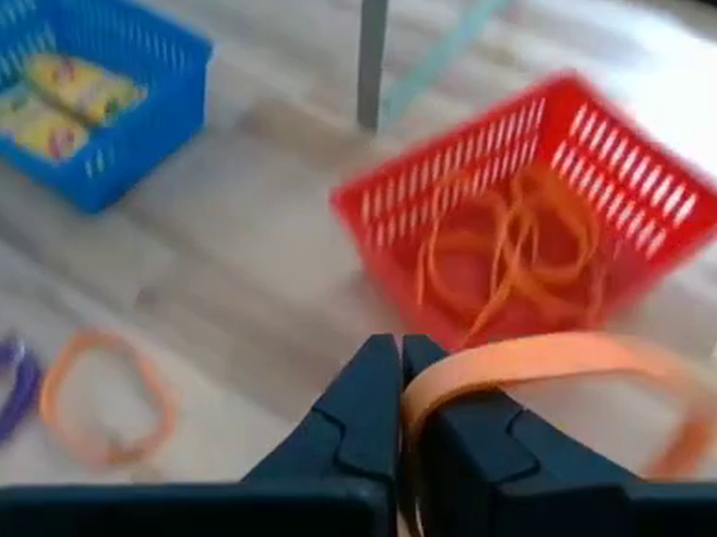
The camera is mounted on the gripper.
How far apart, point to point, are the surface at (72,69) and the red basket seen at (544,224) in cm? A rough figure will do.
It comes to 29 centimetres.

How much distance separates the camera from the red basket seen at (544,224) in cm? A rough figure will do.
Somewhere near 32 centimetres.

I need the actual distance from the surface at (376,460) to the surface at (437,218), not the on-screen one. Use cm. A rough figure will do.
approx 26 centimetres

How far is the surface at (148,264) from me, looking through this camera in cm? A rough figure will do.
Depth: 31 centimetres.

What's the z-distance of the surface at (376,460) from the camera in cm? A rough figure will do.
The surface at (376,460) sits about 6 centimetres away.

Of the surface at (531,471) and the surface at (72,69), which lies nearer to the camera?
The surface at (531,471).

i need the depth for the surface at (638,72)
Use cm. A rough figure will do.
Around 39 centimetres.

